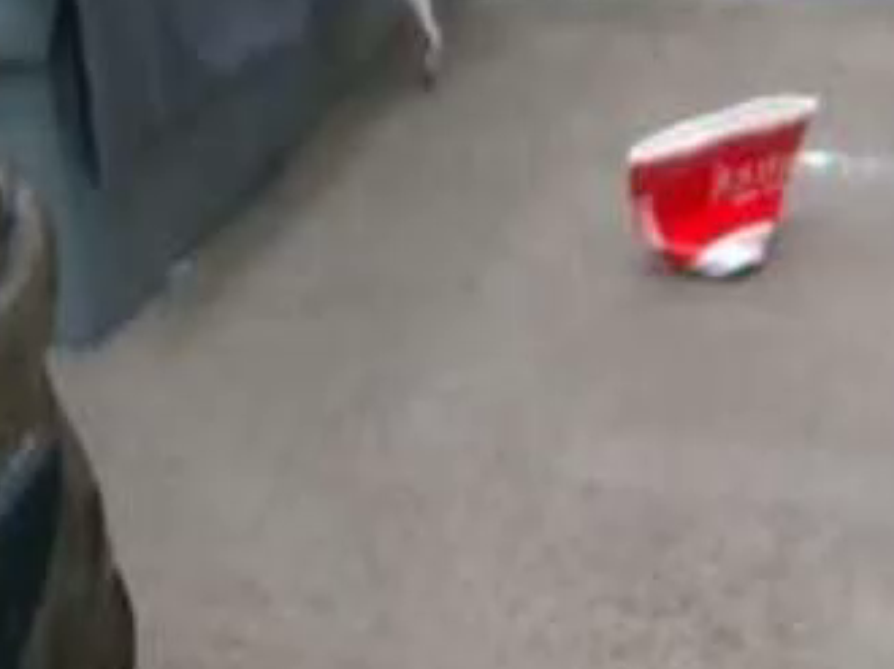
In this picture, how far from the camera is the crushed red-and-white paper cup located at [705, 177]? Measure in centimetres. 95.0 cm
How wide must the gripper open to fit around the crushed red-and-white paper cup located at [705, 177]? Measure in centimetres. 11.7 cm
